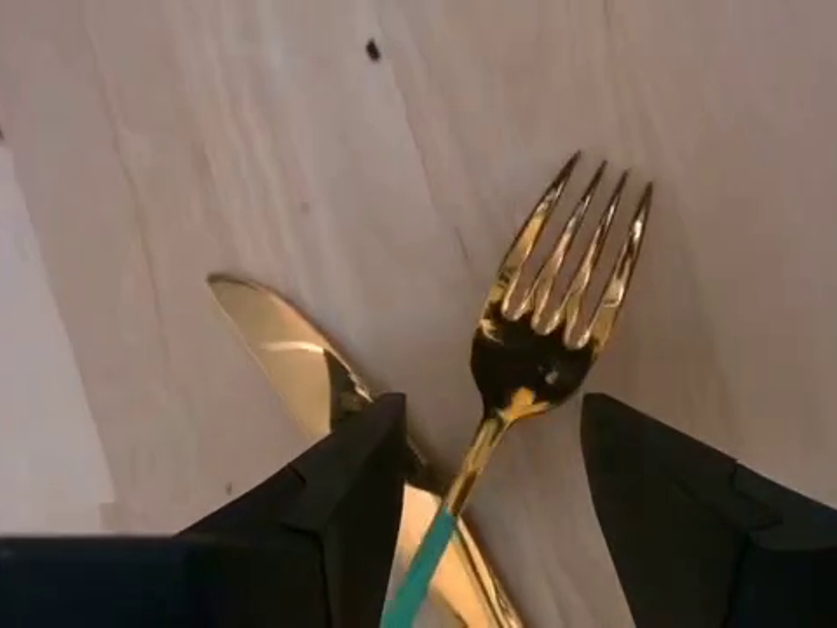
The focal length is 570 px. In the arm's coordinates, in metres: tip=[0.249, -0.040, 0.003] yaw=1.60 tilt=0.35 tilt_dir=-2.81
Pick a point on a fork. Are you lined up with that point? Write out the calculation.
Fork: at (529, 361)
Where the gripper would land: (505, 414)
Error right in the image: about 0.004 m
Error up in the image: about 0.011 m
Image right, in the arm's axes = (cos(yaw), sin(yaw)) = (cos(1.60), sin(1.60)) = (-0.029, 1.000)
Image up, in the arm's axes = (-sin(yaw), cos(yaw)) = (-1.000, -0.029)
Move = error right * image right + error up * image up = 0.004 * (-0.029, 1.000) + 0.011 * (-1.000, -0.029) = (-0.011, 0.004) m
Goal = tip + move = (0.249, -0.040) + (-0.011, 0.004) = (0.238, -0.036) m
Distance to move = sqrt((-0.011)^2 + 0.004^2) = 0.012 m
Lined up (within 0.02 m)? 0.012 < 0.02, so yes
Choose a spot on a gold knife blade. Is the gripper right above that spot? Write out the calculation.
Gold knife blade: at (290, 342)
Where the gripper would land: (505, 414)
Error right in the image: about -0.048 m
Error up in the image: about 0.014 m
Image right, in the arm's axes = (cos(yaw), sin(yaw)) = (cos(1.60), sin(1.60)) = (-0.029, 1.000)
Image up, in the arm's axes = (-sin(yaw), cos(yaw)) = (-1.000, -0.029)
Move = error right * image right + error up * image up = -0.048 * (-0.029, 1.000) + 0.014 * (-1.000, -0.029) = (-0.013, -0.048) m
Goal = tip + move = (0.249, -0.040) + (-0.013, -0.048) = (0.236, -0.088) m
Distance to move = sqrt((-0.013)^2 + (-0.048)^2) = 0.050 m
Lined up (within 0.02 m)? 0.050 >= 0.02, so no
